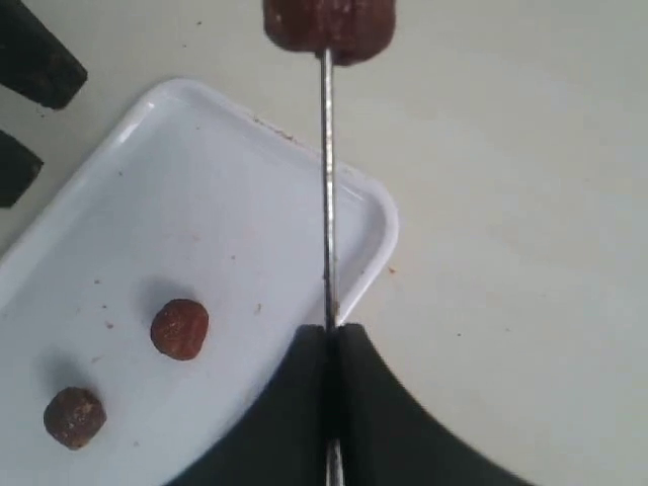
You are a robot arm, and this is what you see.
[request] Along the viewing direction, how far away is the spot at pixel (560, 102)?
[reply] The spot at pixel (560, 102) sits about 255 mm away.
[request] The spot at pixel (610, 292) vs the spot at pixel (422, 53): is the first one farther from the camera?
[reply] no
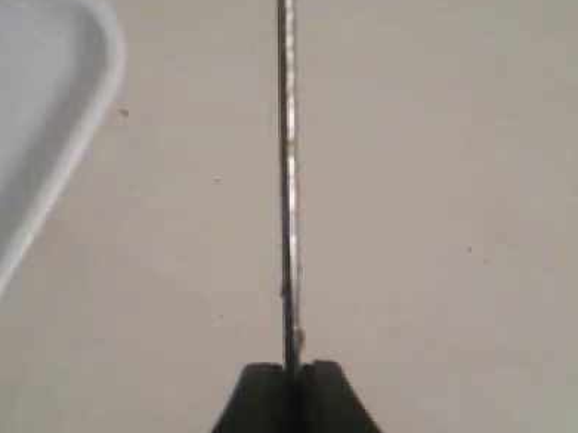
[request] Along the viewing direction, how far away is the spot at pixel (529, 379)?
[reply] The spot at pixel (529, 379) sits about 236 mm away.
